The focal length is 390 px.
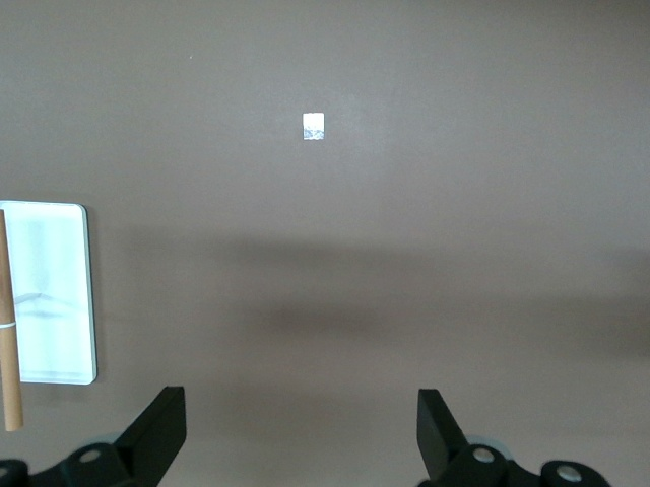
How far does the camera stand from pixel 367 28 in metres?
0.445

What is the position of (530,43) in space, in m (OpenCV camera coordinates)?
(0.232, -0.235, 0.446)

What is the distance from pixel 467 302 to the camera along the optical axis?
504 mm

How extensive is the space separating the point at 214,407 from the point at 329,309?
0.690 ft

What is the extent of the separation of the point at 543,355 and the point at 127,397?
56.3cm

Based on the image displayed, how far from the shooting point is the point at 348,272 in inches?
19.60

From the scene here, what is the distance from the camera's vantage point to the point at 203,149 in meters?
0.471

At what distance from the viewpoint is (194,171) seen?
47.6cm

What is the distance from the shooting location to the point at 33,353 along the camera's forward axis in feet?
1.689

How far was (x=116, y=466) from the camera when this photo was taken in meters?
0.099

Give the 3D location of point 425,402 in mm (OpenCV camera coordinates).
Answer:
(34, 55, 139)

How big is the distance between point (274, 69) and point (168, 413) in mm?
414

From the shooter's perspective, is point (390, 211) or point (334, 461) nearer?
point (390, 211)

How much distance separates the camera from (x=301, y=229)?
48.8 centimetres

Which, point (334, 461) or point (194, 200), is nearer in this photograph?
point (194, 200)

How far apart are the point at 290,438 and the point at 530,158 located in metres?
0.480

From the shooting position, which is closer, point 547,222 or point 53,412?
point 547,222

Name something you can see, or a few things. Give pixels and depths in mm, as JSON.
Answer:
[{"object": "small white tray", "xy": [51, 294], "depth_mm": 500}]
